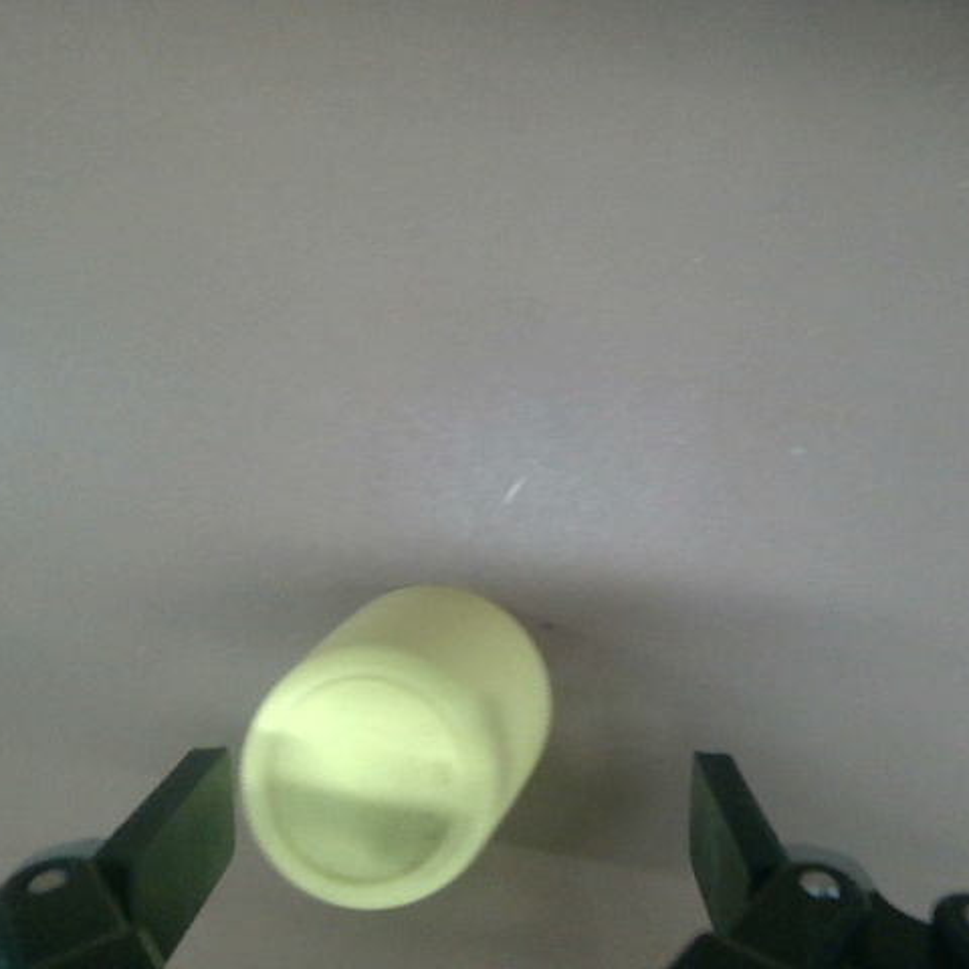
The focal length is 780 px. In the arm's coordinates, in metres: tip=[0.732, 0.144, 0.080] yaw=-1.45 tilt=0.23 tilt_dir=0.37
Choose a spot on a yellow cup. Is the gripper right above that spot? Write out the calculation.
Yellow cup: pixel (388, 756)
Where the gripper would land: (470, 772)
Offset right in the picture ~ -0.017 m
Offset up in the picture ~ 0.003 m
Picture right, in the arm's axes = (cos(yaw), sin(yaw)) = (cos(-1.45), sin(-1.45)) = (0.121, -0.993)
Picture up, in the arm's axes = (-sin(yaw), cos(yaw)) = (0.993, 0.121)
Move = offset right * picture right + offset up * picture up = -0.017 * (0.121, -0.993) + 0.003 * (0.993, 0.121) = (0.001, 0.017) m
Goal = tip + move = (0.732, 0.144) + (0.001, 0.017) = (0.733, 0.161) m
Distance to move = sqrt(0.001**2 + 0.017**2) = 0.017 m
Lined up (within 0.02 m)? 0.017 < 0.02, so yes
